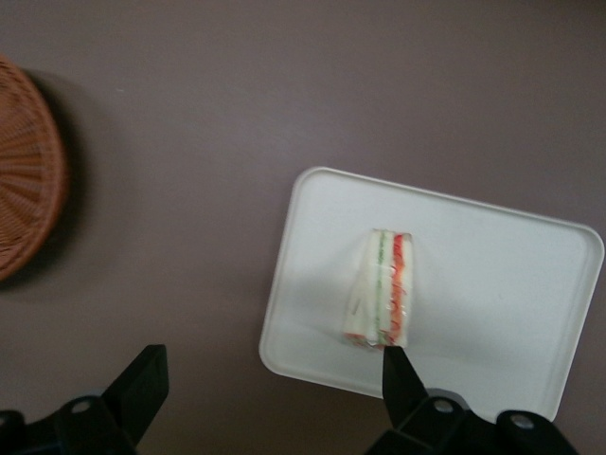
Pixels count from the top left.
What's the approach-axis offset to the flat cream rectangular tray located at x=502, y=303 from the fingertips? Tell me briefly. Approx. 27.3 cm.
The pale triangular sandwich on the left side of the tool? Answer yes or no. no
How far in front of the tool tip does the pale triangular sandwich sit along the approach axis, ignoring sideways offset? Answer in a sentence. It's 21.2 cm.
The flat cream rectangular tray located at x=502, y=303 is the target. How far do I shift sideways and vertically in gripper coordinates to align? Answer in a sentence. You'd move 25.5 cm right and 8.1 cm down.
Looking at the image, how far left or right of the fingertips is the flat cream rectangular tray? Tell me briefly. Close to 25.5 cm right.
